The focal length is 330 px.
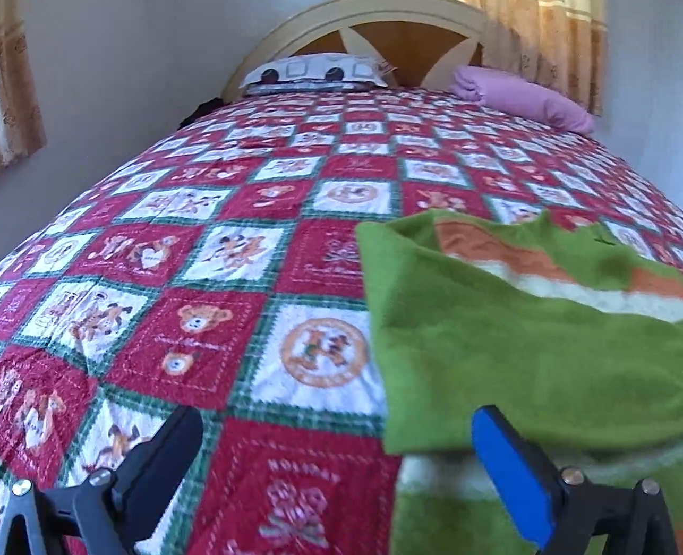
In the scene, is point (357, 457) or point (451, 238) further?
point (451, 238)

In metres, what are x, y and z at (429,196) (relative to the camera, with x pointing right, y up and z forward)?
(0.092, 0.086, 0.326)

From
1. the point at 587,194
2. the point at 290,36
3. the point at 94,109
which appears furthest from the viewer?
the point at 290,36

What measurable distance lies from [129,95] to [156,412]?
1.860 metres

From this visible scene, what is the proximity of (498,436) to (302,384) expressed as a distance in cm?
10.7

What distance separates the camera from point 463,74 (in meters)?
1.129

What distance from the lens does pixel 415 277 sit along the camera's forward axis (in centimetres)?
19.2

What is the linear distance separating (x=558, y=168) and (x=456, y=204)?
0.378 m

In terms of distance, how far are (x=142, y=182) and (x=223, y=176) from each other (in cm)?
15.0

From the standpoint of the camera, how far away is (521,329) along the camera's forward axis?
0.176 meters

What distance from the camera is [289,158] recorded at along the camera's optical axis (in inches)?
17.48

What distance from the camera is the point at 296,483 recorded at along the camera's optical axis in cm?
12.1

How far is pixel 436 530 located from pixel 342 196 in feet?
0.958

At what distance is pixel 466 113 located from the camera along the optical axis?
0.859 metres

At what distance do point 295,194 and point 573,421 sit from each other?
0.317 m

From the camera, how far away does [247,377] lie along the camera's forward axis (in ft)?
0.551

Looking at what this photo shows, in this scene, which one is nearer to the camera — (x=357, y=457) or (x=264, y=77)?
(x=357, y=457)

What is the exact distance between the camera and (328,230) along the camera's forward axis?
0.280 m

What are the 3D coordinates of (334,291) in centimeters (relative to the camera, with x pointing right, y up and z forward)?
(-0.5, -1.0, 22.2)

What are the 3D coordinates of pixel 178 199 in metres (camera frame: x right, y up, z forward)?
(-0.199, 0.101, 0.359)

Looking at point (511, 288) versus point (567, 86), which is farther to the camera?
point (567, 86)

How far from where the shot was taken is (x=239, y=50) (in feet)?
4.394

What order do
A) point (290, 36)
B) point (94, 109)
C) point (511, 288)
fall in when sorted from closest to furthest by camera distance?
point (511, 288) < point (94, 109) < point (290, 36)
